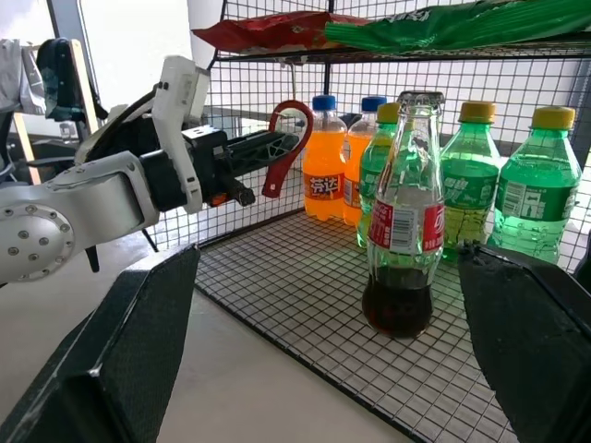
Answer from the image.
Where along the depth axis is the point at (461, 147), counting from the camera (centimetres)? Just the number.
34.3
Which of the point at (561, 211) or the point at (423, 210) is the shorter distance from the camera?
point at (423, 210)
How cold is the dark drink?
Can't tell from a photo.
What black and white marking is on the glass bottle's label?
A barcode.
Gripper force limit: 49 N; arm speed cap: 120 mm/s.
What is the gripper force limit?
49 N.
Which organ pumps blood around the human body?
The heart.
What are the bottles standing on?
They are standing on a black wire mesh shelf.
Which is more close to camera, the red bottle opener at pixel (274, 177) or the point at (567, 339)?
point at (567, 339)
